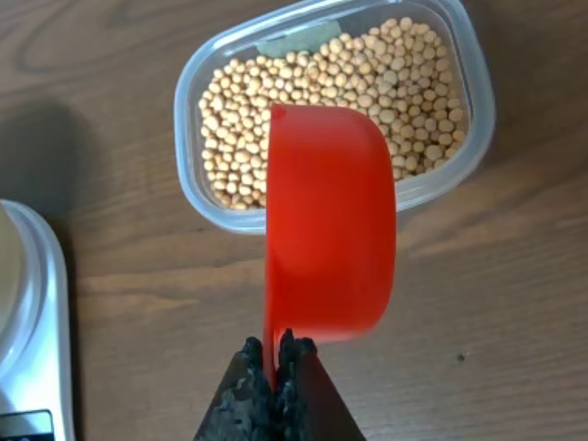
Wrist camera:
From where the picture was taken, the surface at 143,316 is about 0.341 m away.
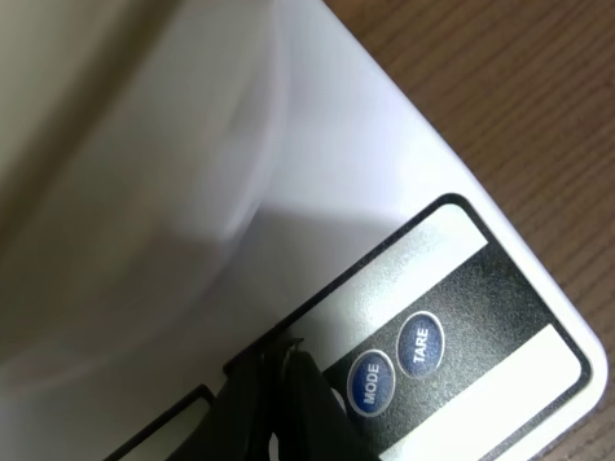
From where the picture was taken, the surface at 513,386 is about 0.099 m away.
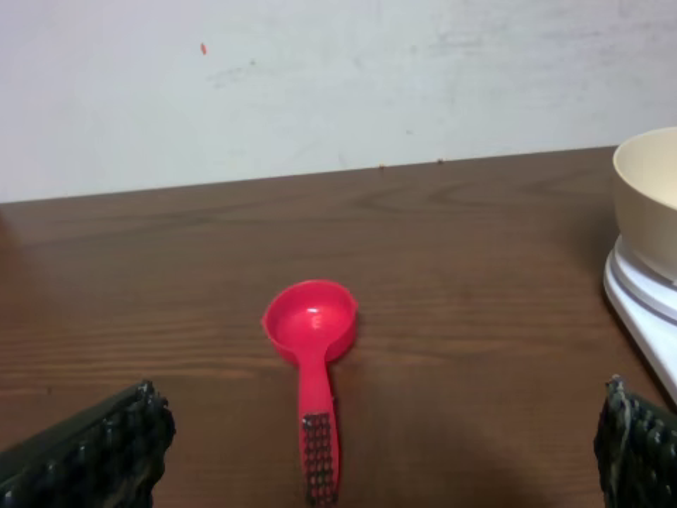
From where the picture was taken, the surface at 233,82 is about 0.553 m away.
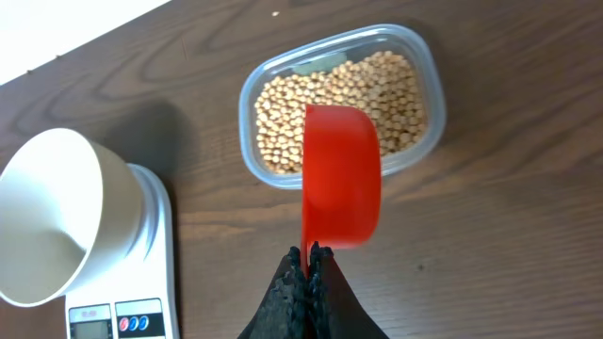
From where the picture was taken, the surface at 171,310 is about 0.317 m away.
